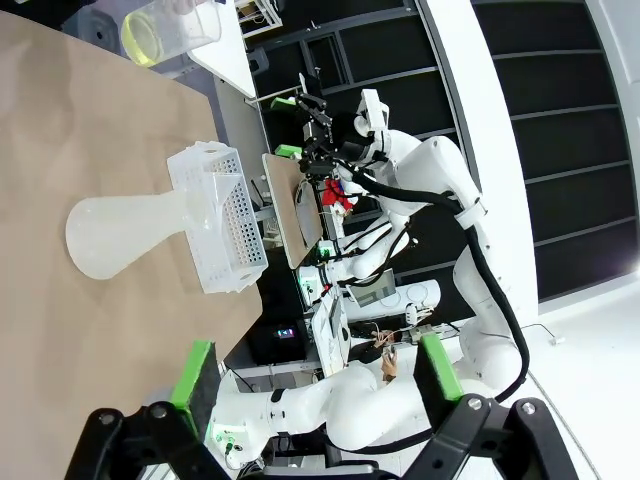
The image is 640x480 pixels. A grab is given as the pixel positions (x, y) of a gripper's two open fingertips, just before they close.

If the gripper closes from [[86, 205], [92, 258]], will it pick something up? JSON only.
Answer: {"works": false, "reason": "slips"}

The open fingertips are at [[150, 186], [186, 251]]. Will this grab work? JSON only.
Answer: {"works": true}

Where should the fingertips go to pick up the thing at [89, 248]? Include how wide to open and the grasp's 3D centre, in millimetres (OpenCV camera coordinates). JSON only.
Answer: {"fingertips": [[157, 186], [175, 245]], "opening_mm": 66, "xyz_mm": [-162, -33, 360]}

